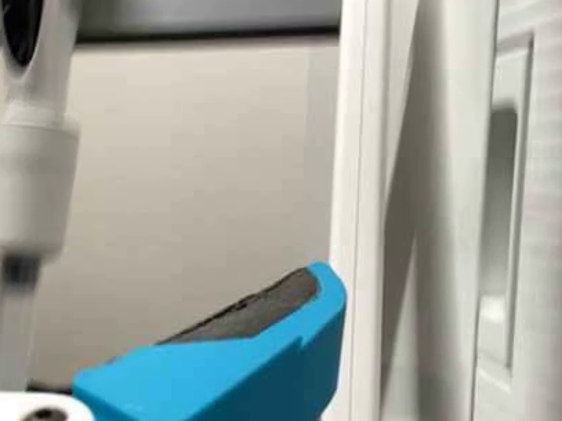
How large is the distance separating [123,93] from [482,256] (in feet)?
2.820

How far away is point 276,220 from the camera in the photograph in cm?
95.1

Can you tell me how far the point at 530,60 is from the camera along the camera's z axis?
19.9cm

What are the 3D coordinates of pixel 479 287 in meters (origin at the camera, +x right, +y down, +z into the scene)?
(0.071, 0.028, 0.224)

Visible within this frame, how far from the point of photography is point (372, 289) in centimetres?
22.4

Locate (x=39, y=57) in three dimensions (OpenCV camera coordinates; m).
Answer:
(-0.101, -0.064, 0.245)

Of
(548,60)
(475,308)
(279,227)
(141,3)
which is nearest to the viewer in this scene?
(548,60)

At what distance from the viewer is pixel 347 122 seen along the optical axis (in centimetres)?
23.9

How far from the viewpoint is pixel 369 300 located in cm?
22.2

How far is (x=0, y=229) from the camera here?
244mm

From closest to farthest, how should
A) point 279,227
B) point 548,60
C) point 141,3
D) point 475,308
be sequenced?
point 548,60
point 475,308
point 141,3
point 279,227

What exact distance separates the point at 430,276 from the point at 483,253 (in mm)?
48

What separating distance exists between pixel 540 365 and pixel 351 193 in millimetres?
84

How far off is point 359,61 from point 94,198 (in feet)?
2.749

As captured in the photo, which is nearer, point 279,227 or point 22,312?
point 22,312

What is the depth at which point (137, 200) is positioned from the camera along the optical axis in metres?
0.993

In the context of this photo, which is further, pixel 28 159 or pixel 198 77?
pixel 198 77

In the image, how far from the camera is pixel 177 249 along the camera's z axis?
98.6cm

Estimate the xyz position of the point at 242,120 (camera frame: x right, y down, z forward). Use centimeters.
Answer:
(-6.2, -14.3, 95.0)

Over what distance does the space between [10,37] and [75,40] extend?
34mm

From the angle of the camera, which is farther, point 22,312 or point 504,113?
point 22,312

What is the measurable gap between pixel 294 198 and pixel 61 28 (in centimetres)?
70.3

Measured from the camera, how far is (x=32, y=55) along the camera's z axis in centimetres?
24.5
